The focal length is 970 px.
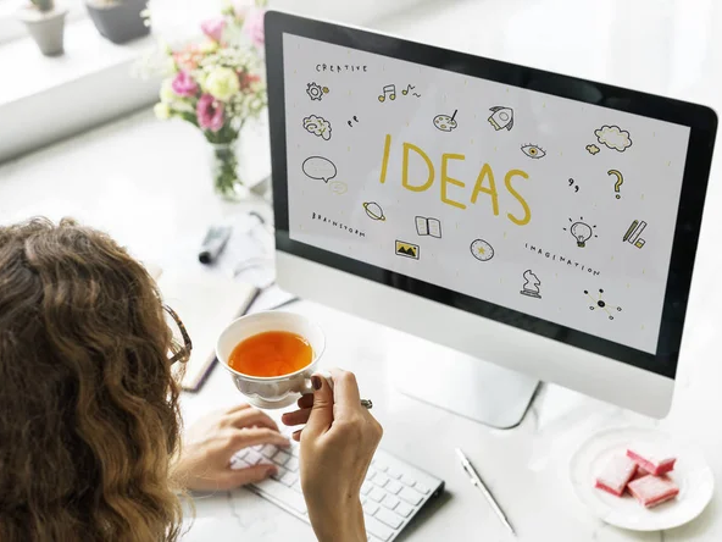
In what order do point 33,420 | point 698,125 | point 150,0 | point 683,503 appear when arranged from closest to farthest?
point 33,420 < point 698,125 < point 683,503 < point 150,0

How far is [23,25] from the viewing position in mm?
2042

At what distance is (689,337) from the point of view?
1422 mm

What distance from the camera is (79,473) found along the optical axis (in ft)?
2.76

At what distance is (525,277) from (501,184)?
12 cm

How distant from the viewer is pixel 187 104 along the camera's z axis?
1625 millimetres

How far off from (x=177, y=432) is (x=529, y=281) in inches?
17.2

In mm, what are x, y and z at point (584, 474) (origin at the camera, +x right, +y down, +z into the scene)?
(276, 250, 1194)

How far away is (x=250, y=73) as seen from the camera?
1.63 metres

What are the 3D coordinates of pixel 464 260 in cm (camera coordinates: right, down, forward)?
(12, -1, 116)

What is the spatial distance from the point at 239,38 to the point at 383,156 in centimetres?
65

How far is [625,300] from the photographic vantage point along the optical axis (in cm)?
107

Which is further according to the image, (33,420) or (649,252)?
(649,252)

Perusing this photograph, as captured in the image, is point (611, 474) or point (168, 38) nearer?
point (611, 474)

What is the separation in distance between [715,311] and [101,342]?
100 cm

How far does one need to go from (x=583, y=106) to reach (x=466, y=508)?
50 centimetres

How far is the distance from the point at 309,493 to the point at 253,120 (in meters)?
1.04

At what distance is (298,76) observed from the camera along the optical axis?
117 cm

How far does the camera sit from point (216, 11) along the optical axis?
86.4 inches

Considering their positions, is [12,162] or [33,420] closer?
[33,420]

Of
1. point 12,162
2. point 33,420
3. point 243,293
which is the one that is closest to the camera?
point 33,420

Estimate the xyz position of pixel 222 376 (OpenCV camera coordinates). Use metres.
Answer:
(-0.20, 0.15, 1.38)

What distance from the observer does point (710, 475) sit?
3.82ft
